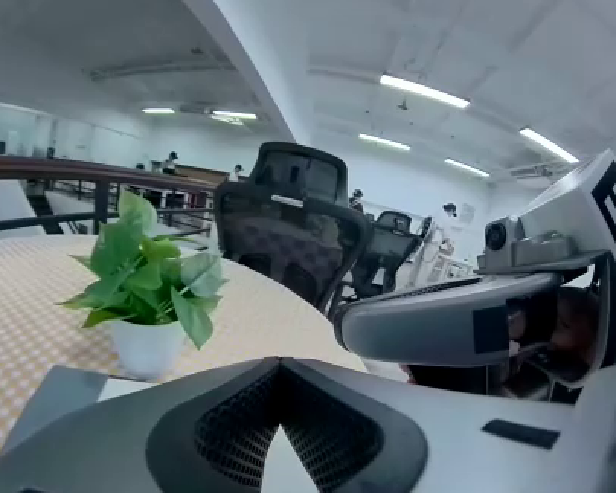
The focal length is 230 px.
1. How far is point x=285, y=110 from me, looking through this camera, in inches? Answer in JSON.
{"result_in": 117.1}
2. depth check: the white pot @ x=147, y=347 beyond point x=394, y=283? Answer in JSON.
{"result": false}
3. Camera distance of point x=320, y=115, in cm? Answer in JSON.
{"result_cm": 488.2}
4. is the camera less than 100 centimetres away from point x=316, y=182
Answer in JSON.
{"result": true}
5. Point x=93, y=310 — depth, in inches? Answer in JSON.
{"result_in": 6.5}
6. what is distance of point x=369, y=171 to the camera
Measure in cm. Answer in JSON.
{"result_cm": 504.2}
